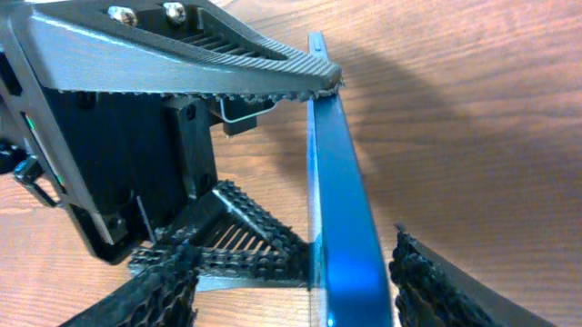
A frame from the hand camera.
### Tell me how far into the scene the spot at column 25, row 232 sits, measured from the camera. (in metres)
Approximately 0.458 m

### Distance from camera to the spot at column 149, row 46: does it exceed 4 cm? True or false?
True

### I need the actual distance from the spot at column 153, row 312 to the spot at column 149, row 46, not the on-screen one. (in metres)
Approximately 0.063 m

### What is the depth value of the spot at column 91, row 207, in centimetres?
Approximately 10.7 cm

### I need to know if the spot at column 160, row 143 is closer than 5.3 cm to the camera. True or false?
False

